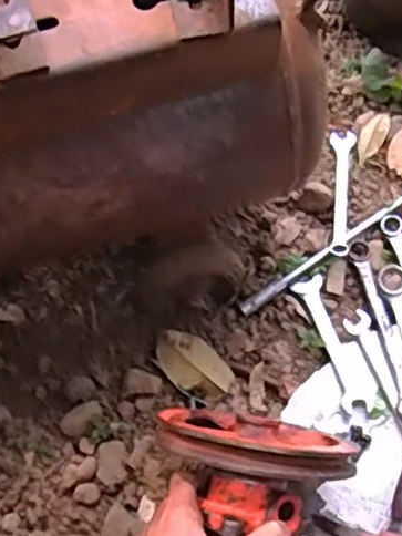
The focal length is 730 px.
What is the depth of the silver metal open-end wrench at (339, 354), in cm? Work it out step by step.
Edge pixels: (298, 282), (369, 429)
True size across the line of sight ≈ 14.4 cm
Size in the image = √((369 − 298)² + (429 − 282)²) = 163 px
Distance from the camera = focal length × true size ÷ size in the image = 730 × 14.4 ÷ 163 = 64.5 cm
